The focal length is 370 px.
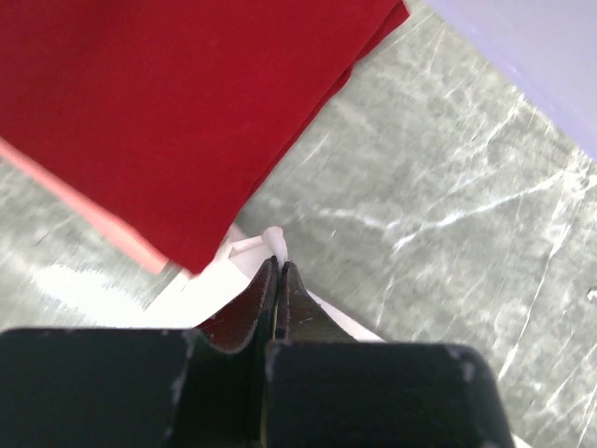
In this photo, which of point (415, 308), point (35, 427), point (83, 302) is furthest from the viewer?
point (415, 308)

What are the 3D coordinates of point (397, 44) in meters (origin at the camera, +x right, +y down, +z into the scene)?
(0.073, -0.131, 0.262)

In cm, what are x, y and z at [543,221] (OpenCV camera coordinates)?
(20.4, -0.4, 30.0)

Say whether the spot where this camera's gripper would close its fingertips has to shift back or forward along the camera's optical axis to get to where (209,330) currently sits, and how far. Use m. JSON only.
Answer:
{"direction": "back", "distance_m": 0.071}

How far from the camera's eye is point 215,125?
202mm

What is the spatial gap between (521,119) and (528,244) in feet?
0.33

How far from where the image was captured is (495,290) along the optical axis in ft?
0.97

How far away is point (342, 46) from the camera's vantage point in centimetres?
20.5

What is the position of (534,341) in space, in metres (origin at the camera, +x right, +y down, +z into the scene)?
(0.201, 0.097, 0.307)

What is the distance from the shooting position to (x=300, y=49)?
0.20 metres

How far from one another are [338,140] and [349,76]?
0.04 m

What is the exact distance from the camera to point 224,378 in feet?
0.16

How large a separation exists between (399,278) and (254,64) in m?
0.18

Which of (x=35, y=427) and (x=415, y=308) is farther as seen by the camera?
(x=415, y=308)

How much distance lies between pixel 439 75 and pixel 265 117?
5.78 inches

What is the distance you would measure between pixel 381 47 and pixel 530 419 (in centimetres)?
33.1

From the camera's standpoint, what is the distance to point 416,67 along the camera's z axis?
26.6 centimetres

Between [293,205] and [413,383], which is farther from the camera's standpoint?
[293,205]

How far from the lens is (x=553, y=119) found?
29.3cm

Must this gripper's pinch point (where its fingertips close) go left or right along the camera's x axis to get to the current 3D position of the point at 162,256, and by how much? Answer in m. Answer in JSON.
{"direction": "left", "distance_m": 0.072}

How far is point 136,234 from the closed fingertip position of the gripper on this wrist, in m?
0.10

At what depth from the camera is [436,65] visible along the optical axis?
10.61 inches

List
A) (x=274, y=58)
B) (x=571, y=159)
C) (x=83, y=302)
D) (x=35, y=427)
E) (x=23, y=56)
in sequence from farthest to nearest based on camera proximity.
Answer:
1. (x=571, y=159)
2. (x=83, y=302)
3. (x=274, y=58)
4. (x=23, y=56)
5. (x=35, y=427)

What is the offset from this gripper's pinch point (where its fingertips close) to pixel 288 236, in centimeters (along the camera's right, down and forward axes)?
(0.0, -1.1, 10.6)

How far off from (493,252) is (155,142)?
26.2cm

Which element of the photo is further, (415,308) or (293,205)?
(415,308)

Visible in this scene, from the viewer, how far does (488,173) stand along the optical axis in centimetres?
28.5
